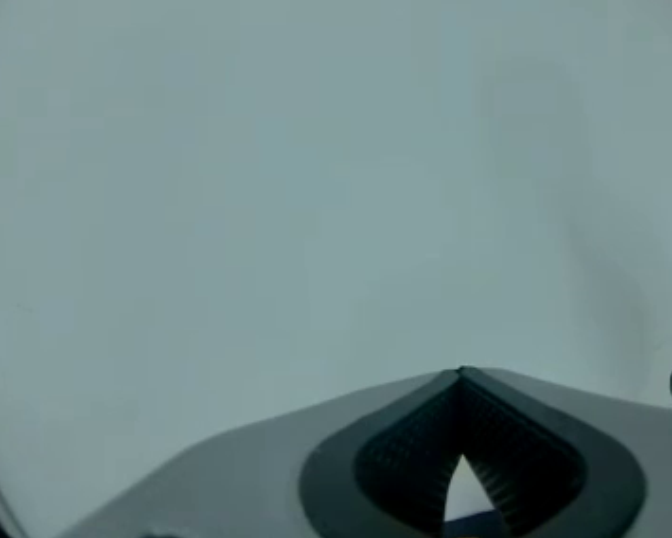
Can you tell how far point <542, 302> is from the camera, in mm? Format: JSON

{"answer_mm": 354}

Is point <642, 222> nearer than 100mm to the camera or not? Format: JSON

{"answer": false}

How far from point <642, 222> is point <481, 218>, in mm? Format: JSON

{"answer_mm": 353}

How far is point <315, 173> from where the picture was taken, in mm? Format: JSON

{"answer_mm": 358}

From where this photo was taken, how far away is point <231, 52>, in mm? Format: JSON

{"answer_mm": 348}

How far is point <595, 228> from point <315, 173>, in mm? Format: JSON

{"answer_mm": 443}

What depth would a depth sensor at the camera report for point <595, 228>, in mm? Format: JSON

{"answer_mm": 328}

